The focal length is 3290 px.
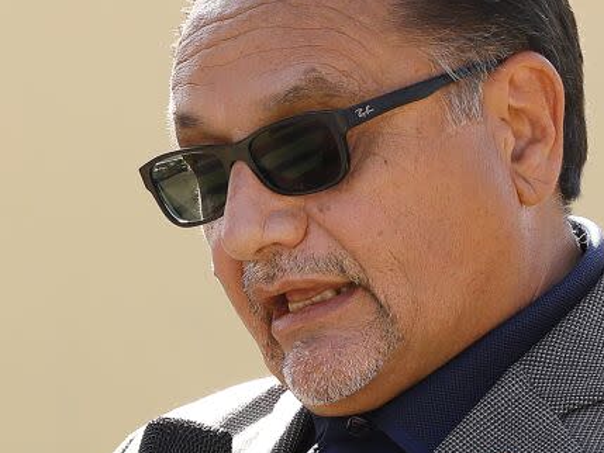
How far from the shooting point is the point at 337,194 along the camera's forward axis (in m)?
4.96

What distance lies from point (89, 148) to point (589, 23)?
1.72 metres

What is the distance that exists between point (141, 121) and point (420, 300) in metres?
6.10

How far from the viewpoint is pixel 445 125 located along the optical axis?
5.06 metres

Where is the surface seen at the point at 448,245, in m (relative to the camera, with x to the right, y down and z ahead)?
(0.22, 0.03, 5.03)

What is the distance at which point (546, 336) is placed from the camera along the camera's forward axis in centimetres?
496

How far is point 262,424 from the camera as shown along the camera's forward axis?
19.5 ft

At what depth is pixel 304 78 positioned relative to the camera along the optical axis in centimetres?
507

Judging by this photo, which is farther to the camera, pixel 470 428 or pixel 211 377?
pixel 211 377

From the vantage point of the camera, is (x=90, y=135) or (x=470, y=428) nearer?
(x=470, y=428)

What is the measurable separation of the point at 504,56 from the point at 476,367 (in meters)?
0.52

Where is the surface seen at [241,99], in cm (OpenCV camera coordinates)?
(-9, -20, 515)

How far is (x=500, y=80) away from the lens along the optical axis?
520 cm

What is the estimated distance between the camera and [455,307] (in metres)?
5.07

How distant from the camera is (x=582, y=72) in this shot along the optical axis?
5.58m

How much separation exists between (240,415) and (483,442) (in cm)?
146

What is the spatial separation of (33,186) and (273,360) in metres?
5.78

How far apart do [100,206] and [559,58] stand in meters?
5.70

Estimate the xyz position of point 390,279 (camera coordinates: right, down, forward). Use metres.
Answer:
(0.13, 0.08, 4.96)

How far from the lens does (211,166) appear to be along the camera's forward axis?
17.0ft

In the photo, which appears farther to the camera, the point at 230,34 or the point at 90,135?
the point at 90,135
